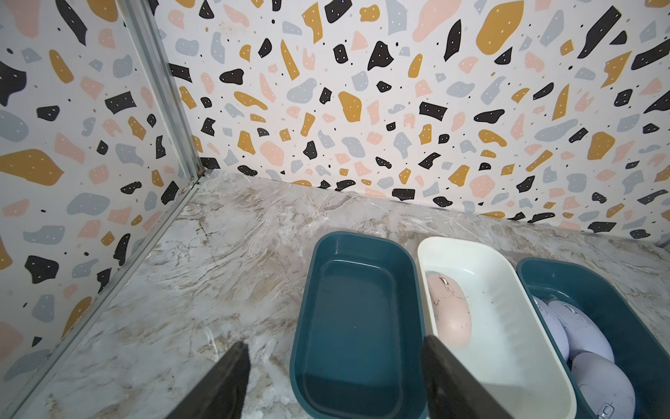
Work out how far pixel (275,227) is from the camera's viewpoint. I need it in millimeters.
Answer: Depth: 474 millimeters.
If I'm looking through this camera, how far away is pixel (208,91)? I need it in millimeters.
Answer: Somewhere near 467 millimeters.
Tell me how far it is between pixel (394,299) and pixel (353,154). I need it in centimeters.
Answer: Around 29.8 centimeters.
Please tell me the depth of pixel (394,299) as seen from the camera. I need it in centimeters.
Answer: Maybe 39.2 centimeters.
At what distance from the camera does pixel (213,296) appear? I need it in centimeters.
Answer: Around 36.9 centimeters.
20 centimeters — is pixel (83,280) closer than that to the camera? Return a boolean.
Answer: False
